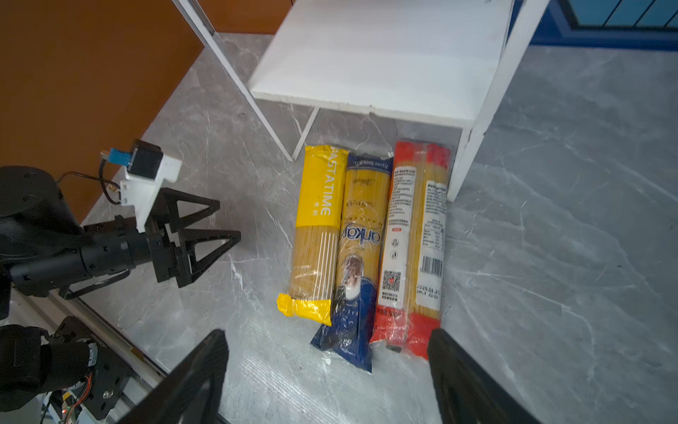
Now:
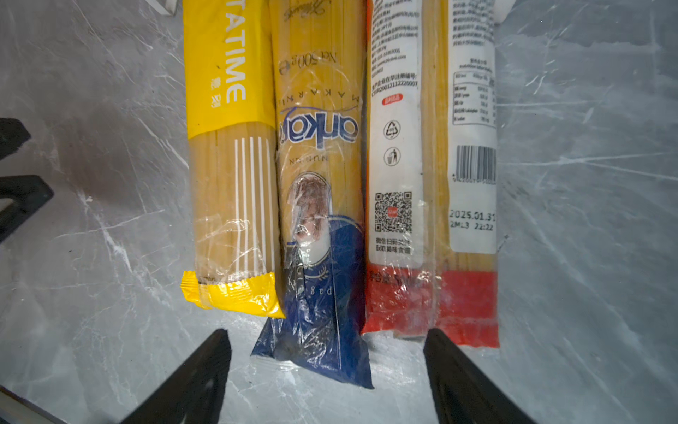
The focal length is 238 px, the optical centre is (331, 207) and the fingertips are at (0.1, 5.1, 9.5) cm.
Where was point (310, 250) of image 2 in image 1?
[350, 292]
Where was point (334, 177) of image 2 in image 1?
[366, 259]
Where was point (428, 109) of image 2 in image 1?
[412, 237]
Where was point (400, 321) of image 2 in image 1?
[389, 335]
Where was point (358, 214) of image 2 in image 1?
[375, 279]
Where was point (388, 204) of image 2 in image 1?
[389, 276]
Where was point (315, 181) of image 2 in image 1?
[357, 259]
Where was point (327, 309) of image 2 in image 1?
[354, 322]
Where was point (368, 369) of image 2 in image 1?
[370, 363]
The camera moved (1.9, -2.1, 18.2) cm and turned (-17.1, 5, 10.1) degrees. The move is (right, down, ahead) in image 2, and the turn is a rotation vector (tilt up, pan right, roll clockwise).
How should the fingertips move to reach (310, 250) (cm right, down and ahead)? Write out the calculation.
Match in image 1: (350, 292)
Lens distortion: small, but non-square pixels can throw off triangulation
Estimated depth ≈ 15.3 cm
Right of the camera ≈ -1.3 cm
Down from the camera ≈ 2.6 cm
Offset = (right, down, depth) − fingertips = (-1.3, 2.6, 15.3) − (0.1, 5.1, 9.5) = (-1.4, -2.5, 5.8) cm
Between the fingers? no
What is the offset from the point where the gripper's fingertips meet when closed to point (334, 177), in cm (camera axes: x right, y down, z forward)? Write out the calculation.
Match in image 1: (366, 259)
Lens distortion: small, but non-square pixels can throw off triangulation
Estimated depth ≈ 15.8 cm
Right of the camera ≈ 0.2 cm
Down from the camera ≈ -1.8 cm
Offset = (right, down, depth) − fingertips = (0.2, -1.8, 15.8) − (0.1, 5.1, 9.5) = (0.1, -6.9, 6.3) cm
Between the fingers? no
